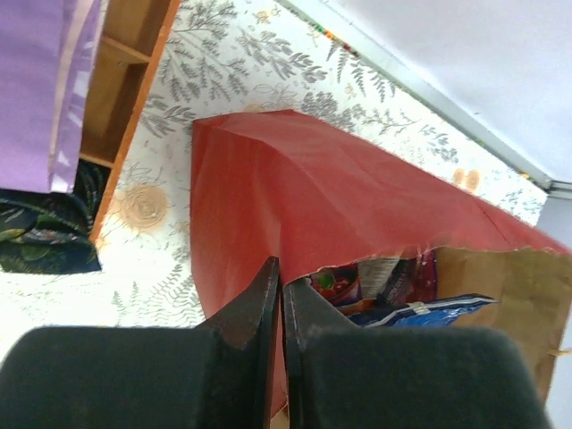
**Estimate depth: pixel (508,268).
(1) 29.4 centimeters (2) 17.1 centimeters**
(1) 29.4 centimeters

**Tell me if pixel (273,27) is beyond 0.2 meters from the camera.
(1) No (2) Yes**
(2) Yes

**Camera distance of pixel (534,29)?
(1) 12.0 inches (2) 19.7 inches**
(1) 12.0 inches

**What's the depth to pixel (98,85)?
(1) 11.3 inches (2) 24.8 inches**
(1) 11.3 inches

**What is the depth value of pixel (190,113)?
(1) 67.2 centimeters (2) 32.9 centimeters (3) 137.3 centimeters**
(2) 32.9 centimeters

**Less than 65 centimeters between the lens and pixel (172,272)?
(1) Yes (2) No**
(1) Yes

